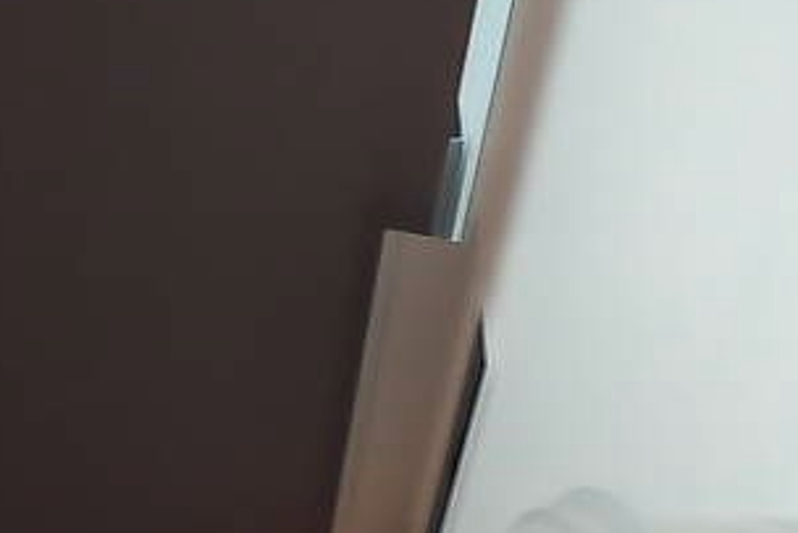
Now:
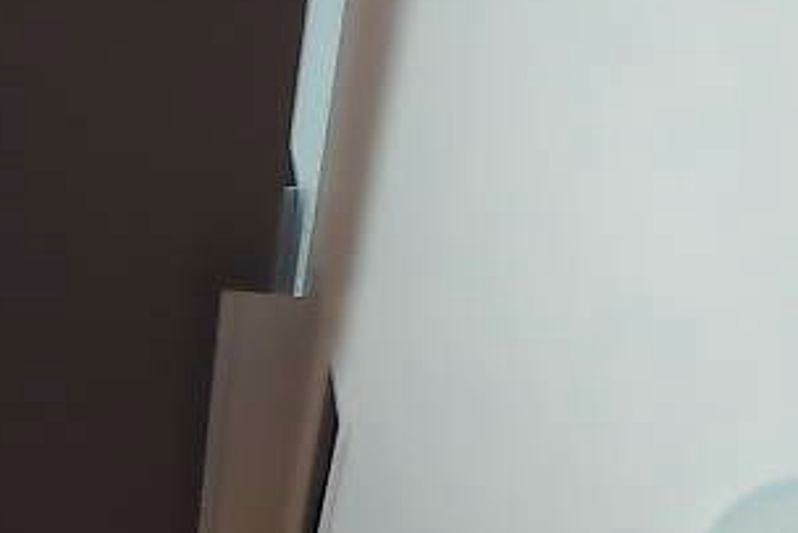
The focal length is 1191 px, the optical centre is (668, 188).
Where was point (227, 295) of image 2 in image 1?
[389, 233]
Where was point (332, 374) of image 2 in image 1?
[481, 317]
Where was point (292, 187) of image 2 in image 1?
[457, 139]
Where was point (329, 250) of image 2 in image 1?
[487, 199]
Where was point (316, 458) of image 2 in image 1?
[460, 398]
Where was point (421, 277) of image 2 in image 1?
[579, 217]
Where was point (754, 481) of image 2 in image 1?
out of view
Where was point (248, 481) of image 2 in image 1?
[393, 421]
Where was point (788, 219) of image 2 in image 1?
out of view
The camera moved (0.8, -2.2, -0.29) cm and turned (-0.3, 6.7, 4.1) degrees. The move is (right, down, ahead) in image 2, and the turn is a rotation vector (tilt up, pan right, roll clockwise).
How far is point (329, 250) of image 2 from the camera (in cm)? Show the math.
Match in image 1: (487, 199)
Lens distortion: small
Corrected for the turn = (487, 199) rotated by (0.3, -6.7, -4.1) degrees = (342, 211)
Shift in y = 211 - 250 = -39 px
Pixels from centre = 211 - 188 = 23 px
Depth = (focal length * move down - pixels from centre * move ahead) / shift = (1191 * (-2.2) - 23 * (-0.29)) / (-39) = (-2620.2 - (-6.67)) / (-39) = -2613.53 / (-39) = 67.0 cm
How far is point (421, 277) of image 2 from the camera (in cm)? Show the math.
Match in image 1: (579, 217)
Lens distortion: small
Corrected for the turn = (579, 217) rotated by (0.3, -6.7, -4.1) degrees = (439, 223)
Shift in y = 223 - 277 = -54 px
Pixels from centre = 223 - 188 = 35 px
Depth = (focal length * move down - pixels from centre * move ahead) / shift = (1191 * (-2.2) - 35 * (-0.29)) / (-54) = (-2620.2 - (-10.15)) / (-54) = -2610.05 / (-54) = 48.3 cm
